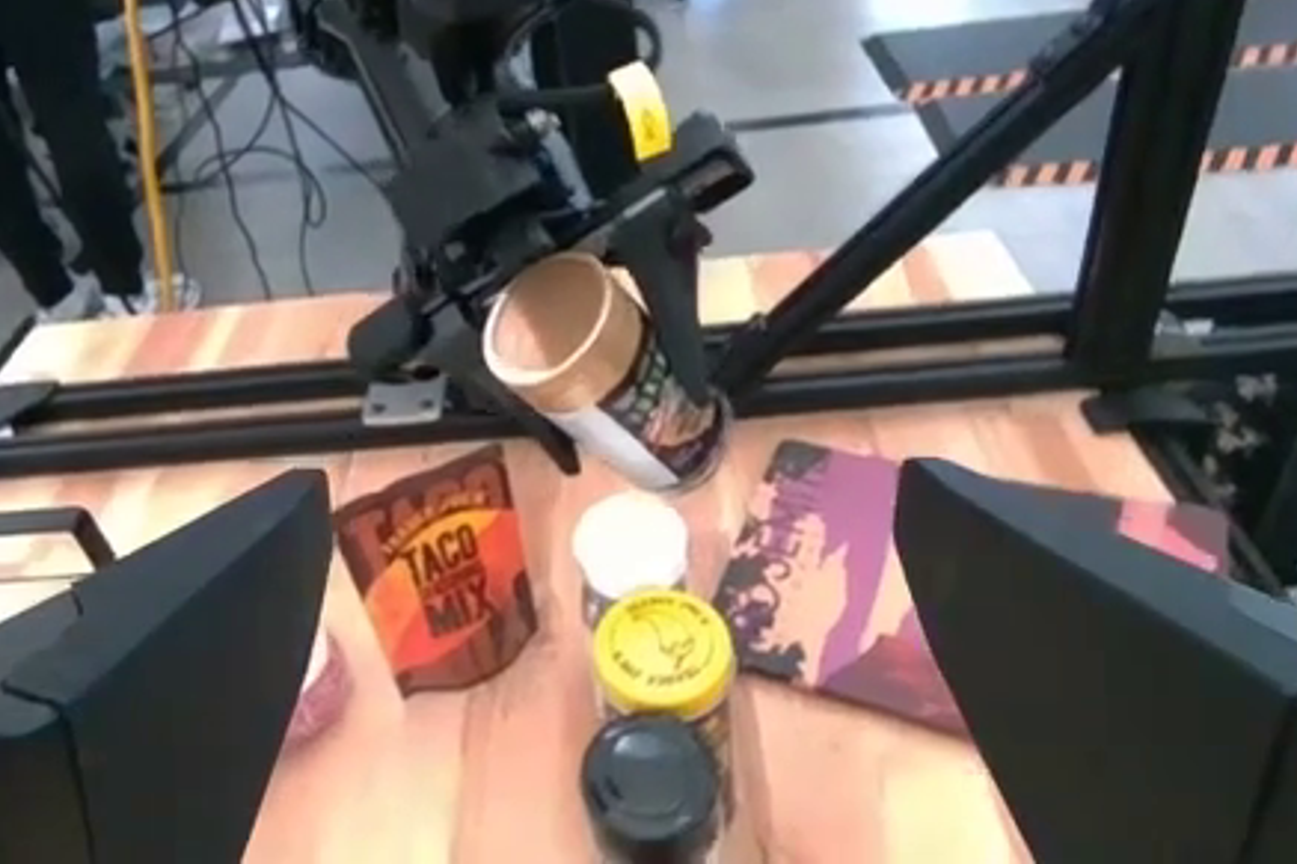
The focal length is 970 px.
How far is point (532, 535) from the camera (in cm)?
53.6
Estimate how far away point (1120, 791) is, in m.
0.07
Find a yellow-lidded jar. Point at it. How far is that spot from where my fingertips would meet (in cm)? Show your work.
Where the fingertips would meet: pixel (631, 507), depth ≈ 11.0 cm
Yellow-lidded jar: pixel (663, 636), depth ≈ 34.0 cm
Ahead = object depth - fingertip depth = 34.0 - 11.0 = 23.0 cm
Right of the fingertips ≈ 3.3 cm
Down from the fingertips ≈ 8.6 cm
Total distance = √(ahead² + right² + down²) = √(23.0² + 3.3² + 8.6²) = 24.8 cm
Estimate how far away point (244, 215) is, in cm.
250.1
